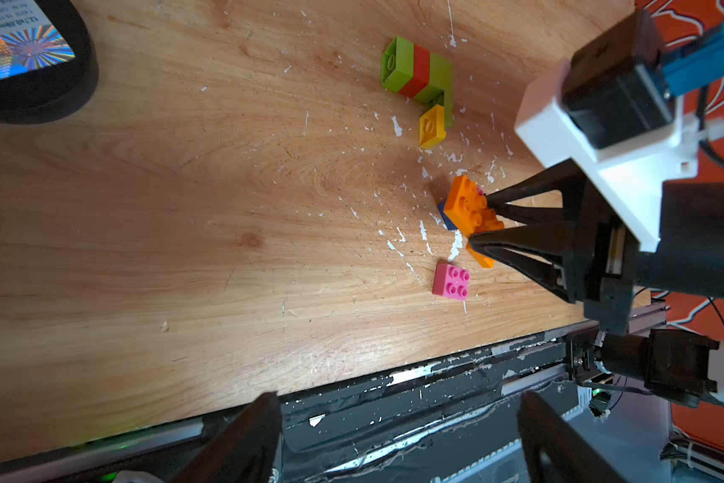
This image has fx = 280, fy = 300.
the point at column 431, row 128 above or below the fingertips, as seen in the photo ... above
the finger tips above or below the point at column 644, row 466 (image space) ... above
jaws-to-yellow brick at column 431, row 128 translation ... right: 1.4in, up: 2.2in and forward: 9.9in
